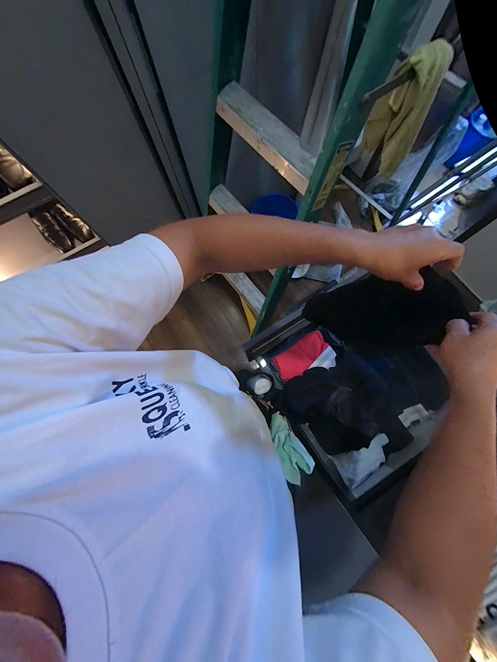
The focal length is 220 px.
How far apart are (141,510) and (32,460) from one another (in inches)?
2.99

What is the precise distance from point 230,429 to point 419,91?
2.361 ft

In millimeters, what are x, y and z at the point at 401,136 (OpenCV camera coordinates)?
(357, -455, 522)

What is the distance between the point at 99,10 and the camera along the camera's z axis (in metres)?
0.460

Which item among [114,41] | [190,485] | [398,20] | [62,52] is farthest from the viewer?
[114,41]

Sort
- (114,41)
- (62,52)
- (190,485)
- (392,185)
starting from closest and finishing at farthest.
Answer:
(190,485)
(62,52)
(114,41)
(392,185)

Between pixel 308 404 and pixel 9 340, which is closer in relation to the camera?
pixel 9 340

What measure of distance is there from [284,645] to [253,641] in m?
0.024

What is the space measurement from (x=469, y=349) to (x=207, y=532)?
1.080 ft

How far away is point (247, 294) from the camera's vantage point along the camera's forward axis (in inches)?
43.41

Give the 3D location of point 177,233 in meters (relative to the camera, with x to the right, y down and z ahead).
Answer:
(-0.081, -0.112, 0.256)

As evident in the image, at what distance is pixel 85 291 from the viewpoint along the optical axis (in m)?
0.178

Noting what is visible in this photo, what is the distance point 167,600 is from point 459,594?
233 millimetres

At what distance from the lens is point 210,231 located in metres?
0.257

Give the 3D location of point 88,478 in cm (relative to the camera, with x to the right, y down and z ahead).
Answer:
(-10.3, 9.5, 14.5)

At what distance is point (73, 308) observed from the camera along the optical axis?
169 mm

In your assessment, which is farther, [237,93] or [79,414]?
[237,93]

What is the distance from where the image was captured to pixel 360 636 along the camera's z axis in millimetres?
165

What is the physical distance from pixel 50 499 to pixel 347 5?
1.322m

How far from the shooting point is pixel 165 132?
799 mm

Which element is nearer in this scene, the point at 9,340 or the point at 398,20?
the point at 9,340

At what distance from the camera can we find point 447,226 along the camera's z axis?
4.987ft

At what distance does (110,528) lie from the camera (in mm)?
137
